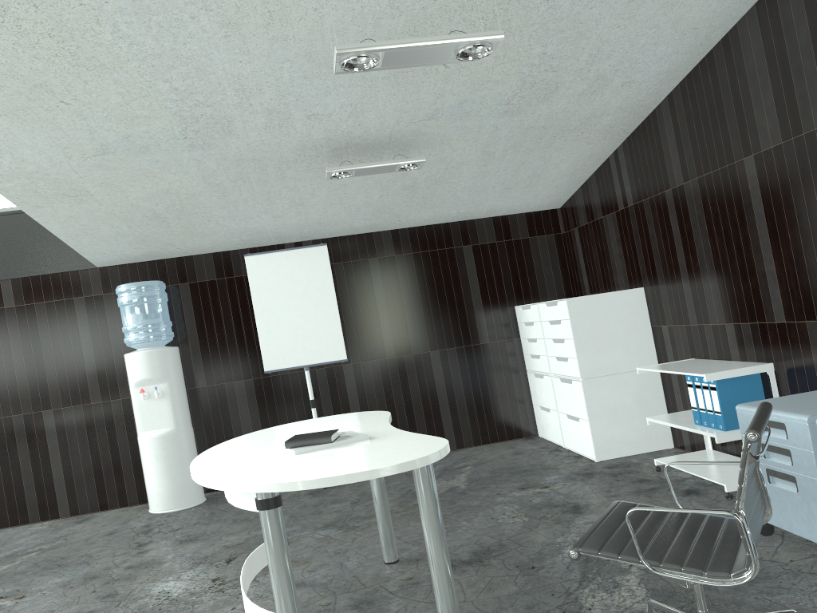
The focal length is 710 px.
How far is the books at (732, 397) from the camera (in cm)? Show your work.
Edges: (711, 390), (762, 381)
True span ~ 27.6 cm
Span in the image = sqrt((762 - 711)**2 + (390 - 381)**2) = 52 px
Depth = focal length * true span / span in the image = 710 * 27.6 / 52 = 376.8 cm
